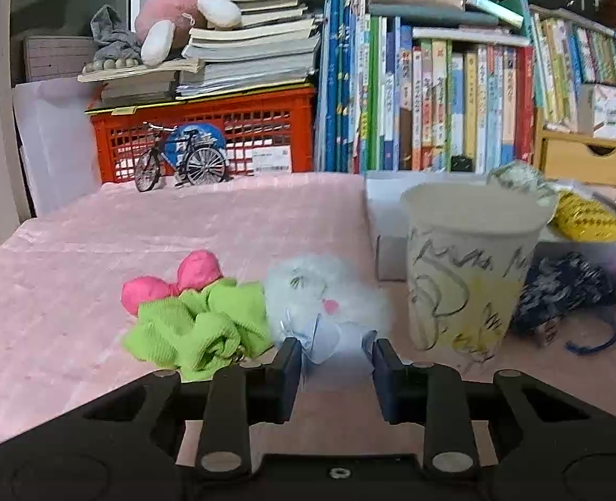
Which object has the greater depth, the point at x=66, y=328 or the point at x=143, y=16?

point at x=143, y=16

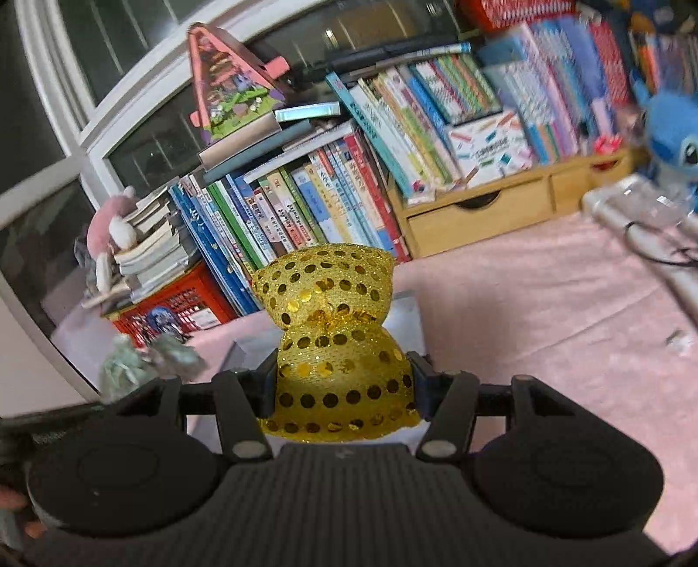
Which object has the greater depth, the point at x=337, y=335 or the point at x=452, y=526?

point at x=337, y=335

